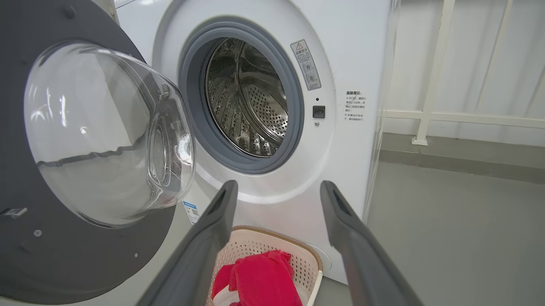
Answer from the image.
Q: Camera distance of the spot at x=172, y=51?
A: 0.503 m
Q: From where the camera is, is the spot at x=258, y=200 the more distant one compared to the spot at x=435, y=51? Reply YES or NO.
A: NO
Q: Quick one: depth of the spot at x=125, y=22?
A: 0.515 m
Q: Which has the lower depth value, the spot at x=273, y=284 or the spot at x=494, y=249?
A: the spot at x=273, y=284
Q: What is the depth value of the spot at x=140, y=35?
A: 0.507 m
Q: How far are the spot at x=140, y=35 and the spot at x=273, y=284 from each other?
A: 0.690 m
